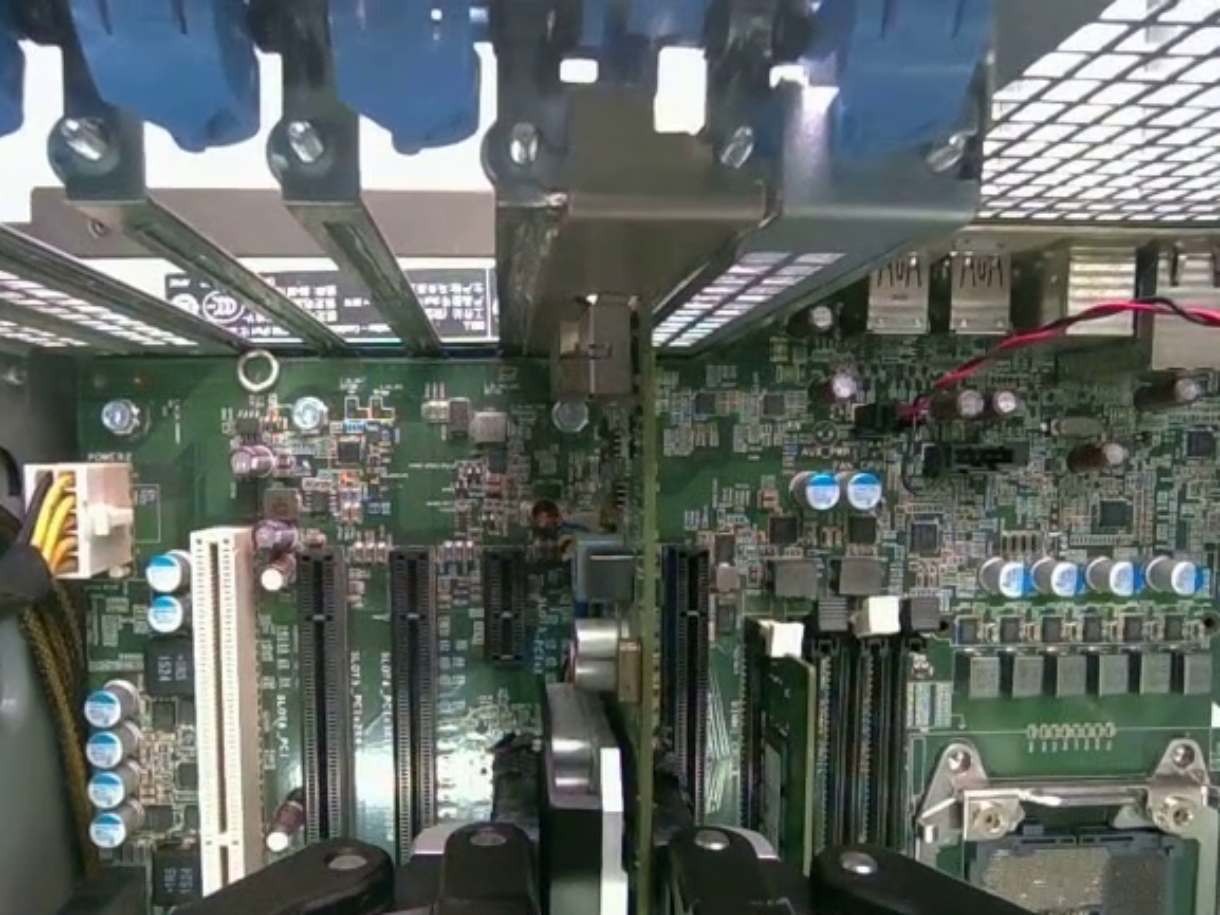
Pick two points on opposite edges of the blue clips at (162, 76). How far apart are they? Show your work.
True span: about 1.3 cm
Edges: (91, 76), (259, 76)
Span in pixels = 259 - 91 = 168 px
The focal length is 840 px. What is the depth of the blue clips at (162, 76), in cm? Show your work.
Depth = focal length * true span / span in pixels = 840 * 1.3 / 168 = 6.5 cm
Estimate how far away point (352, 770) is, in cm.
19.1
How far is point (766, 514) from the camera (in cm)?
19.2
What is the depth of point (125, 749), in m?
0.18
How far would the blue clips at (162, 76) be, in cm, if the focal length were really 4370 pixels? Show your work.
Depth = focal length * true span / span in pixels = 4370 * 1.3 / 168 = 33.8 cm
